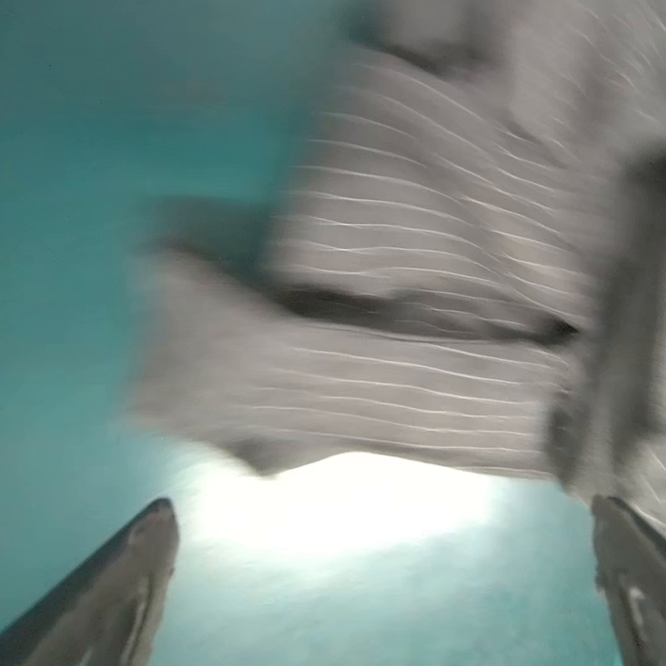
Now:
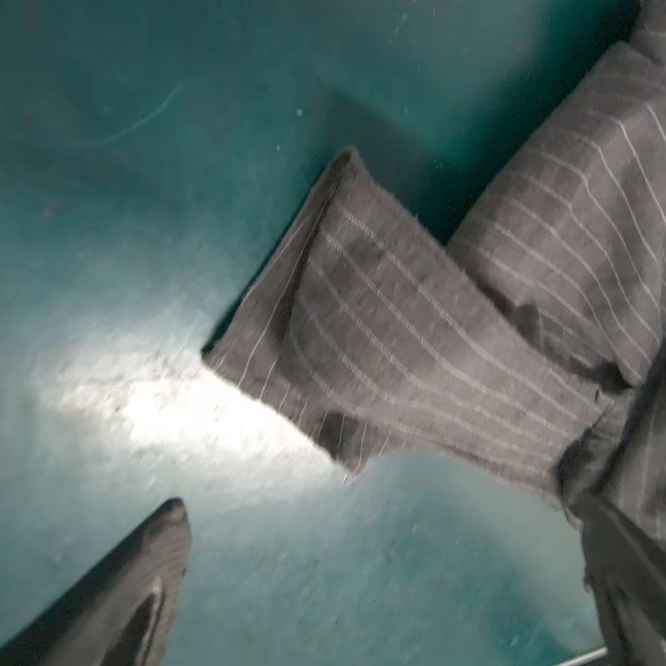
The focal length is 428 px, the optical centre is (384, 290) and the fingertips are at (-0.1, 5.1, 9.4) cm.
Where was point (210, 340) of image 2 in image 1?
[136, 401]
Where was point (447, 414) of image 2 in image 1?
[325, 411]
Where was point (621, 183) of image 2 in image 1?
[406, 156]
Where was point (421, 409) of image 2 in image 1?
[289, 411]
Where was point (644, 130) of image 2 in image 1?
[385, 111]
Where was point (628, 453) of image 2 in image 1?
[604, 406]
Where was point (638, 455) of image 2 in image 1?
[623, 405]
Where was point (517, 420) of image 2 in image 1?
[424, 402]
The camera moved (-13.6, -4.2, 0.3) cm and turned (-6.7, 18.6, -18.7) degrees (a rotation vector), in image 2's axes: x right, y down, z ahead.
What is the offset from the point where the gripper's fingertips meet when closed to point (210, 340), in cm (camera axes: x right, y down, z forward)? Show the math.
In image 1: (136, 401)
Lens distortion: small
With the camera's turn undone = (136, 401) rotated by (6.7, -18.6, 18.7) degrees = (-119, 239)
Parallax in x = -119 - 210 = -329 px
Pixels from centre = -119 - 384 = -503 px
Depth = (focal length * move right - pixels from centre * move ahead) / parallax = (428 * (-13.6) - (-503) * 0.3) / (-329) = (-5820.8 - (-150.9)) / (-329) = -5669.9 / (-329) = 17.2 cm
Right of the camera = (x - centre x) * depth / focal length = (210 - 384) * 17.2 / 428 = -7.0 cm
Down from the camera = (y - centre y) * depth / focal length = (340 - 290) * 17.2 / 428 = 2.0 cm
From the fingertips = (right, down, depth) - fingertips = (-7.0, 2.0, 17.2) - (-0.1, 5.1, 9.4) = (-6.9, -3.1, 7.8) cm
If I closed now, would that point be between the fingertips? no
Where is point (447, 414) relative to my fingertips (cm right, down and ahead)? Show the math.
In image 1: (325, 411)
Lens distortion: small
With the camera's turn undone = (325, 411) rotated by (6.7, -18.6, 18.7) degrees = (144, 318)
Parallax in x = 144 - 447 = -303 px
Pixels from centre = 144 - 384 = -240 px
Depth = (focal length * move right - pixels from centre * move ahead) / parallax = (428 * (-13.6) - (-240) * 0.3) / (-303) = (-5820.8 - (-72)) / (-303) = -5748.8 / (-303) = 19.0 cm
Right of the camera ≈ 2.8 cm
Down from the camera ≈ 5.1 cm
From the fingertips = (right, down, depth) - fingertips = (2.8, 5.1, 19.0) - (-0.1, 5.1, 9.4) = (2.9, 0.0, 9.6) cm
If I closed now, would that point be between the fingertips? no
